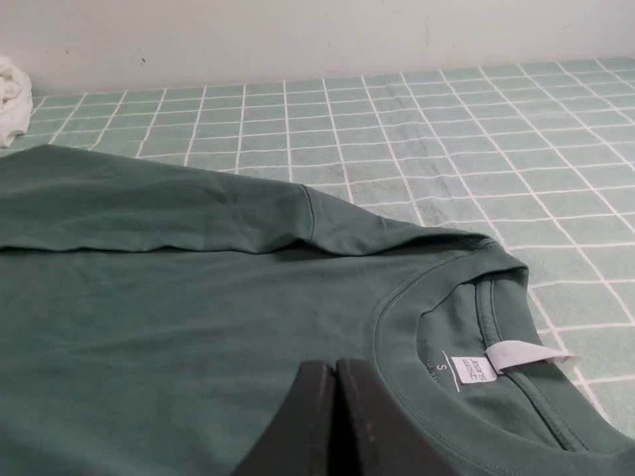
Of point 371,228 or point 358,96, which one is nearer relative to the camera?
point 371,228

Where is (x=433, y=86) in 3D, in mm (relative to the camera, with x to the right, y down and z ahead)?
(136, -177, 709)

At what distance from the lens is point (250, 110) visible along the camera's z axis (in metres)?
0.674

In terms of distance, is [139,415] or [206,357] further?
[206,357]

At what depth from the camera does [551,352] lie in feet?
1.073

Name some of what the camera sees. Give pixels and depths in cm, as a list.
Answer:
- white label [475,368]: 32.3 cm

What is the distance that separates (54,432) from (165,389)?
0.057m

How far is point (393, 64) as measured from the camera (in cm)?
75.4

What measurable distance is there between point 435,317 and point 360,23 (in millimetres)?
472

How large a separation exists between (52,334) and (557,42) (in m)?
0.667

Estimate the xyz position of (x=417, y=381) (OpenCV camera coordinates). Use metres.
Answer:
(0.052, 0.076, 0.315)

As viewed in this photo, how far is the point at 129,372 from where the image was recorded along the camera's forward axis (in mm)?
333

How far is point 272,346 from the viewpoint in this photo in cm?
34.6

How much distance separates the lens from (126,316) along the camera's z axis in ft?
1.226

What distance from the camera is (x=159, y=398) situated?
31.6 cm

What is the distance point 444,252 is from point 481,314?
65 millimetres

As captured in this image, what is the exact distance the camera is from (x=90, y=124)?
65.2 cm

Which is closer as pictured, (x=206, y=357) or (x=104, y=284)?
(x=206, y=357)
